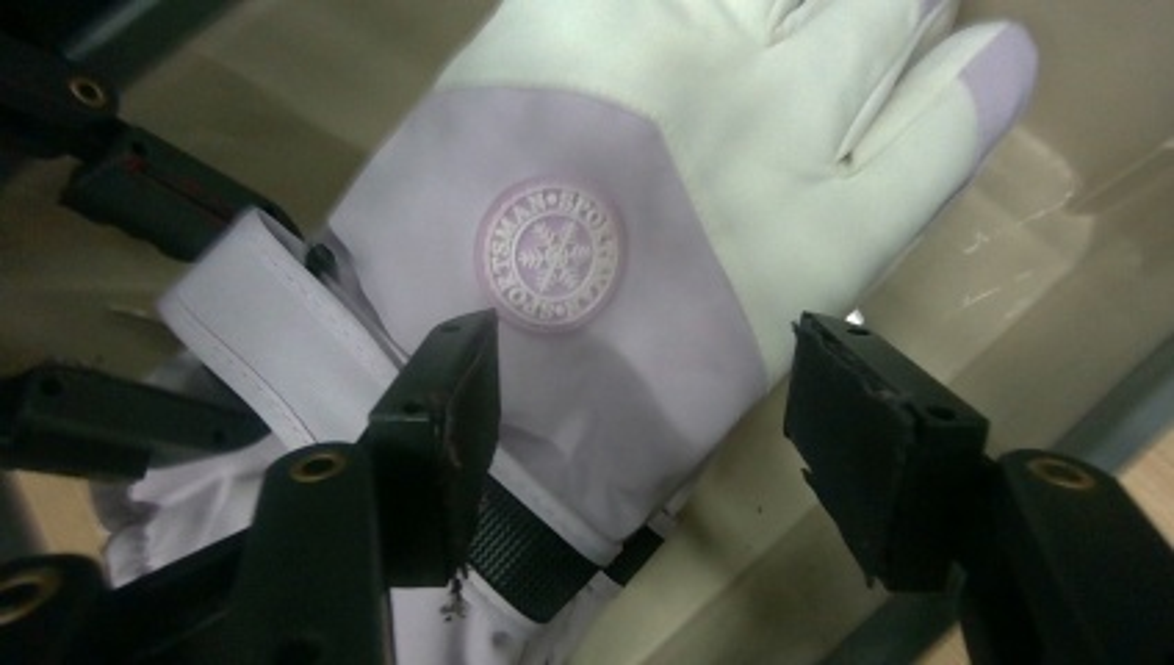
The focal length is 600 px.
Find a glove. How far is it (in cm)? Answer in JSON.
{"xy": [665, 170], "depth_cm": 12.0}
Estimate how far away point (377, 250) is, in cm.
12.2
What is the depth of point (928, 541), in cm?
6.9
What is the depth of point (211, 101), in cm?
15.5
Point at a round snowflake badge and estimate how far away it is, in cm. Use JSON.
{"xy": [552, 231], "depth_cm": 11.7}
